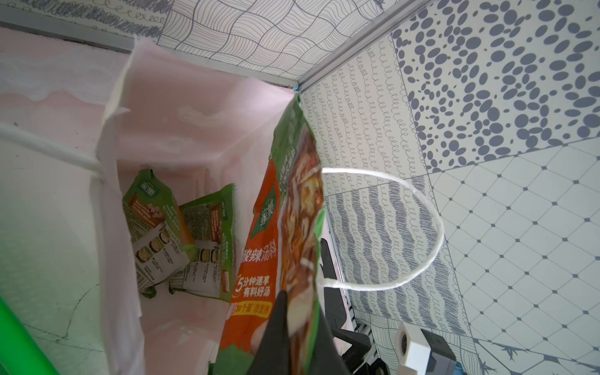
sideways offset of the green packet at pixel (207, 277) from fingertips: 11.8 centimetres left
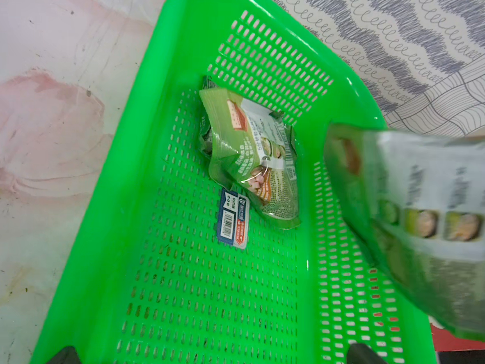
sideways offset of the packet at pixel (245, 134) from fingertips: 2.6 centimetres right
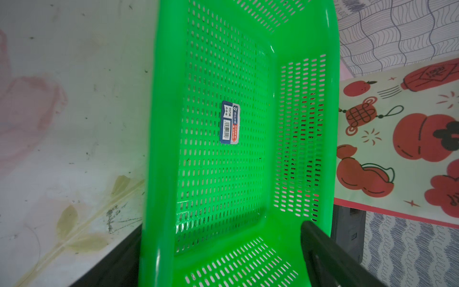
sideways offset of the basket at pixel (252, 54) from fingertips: 3.9 centimetres right
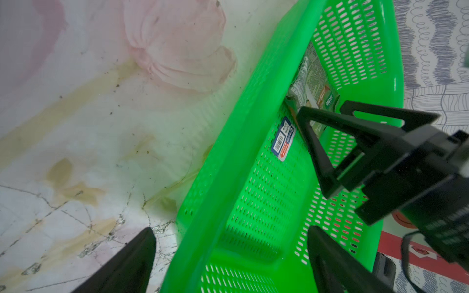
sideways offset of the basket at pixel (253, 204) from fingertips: 2.8 centimetres right
